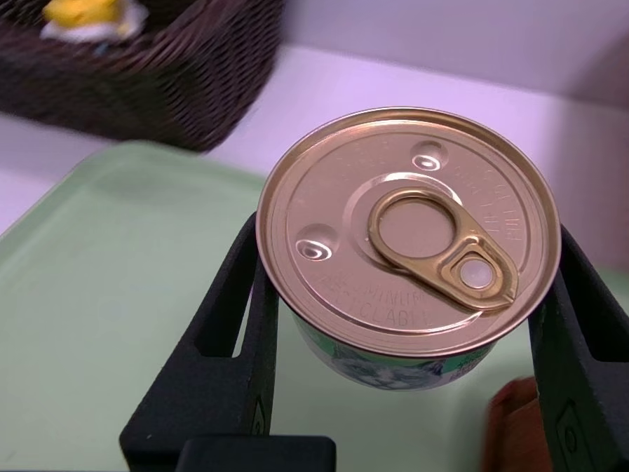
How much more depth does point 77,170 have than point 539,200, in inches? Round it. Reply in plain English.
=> Point 77,170 is farther by 8 inches.
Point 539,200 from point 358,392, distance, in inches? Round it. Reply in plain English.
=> Approximately 5 inches.
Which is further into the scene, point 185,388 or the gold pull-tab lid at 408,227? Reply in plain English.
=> That would be the gold pull-tab lid at 408,227.
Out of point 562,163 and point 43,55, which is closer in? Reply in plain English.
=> It's point 43,55.
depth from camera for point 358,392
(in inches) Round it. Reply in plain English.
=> 8 inches or so.
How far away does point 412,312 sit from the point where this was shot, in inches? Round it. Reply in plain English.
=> Depth: 4 inches.
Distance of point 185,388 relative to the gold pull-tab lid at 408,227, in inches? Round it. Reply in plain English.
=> Best guess: 2 inches.
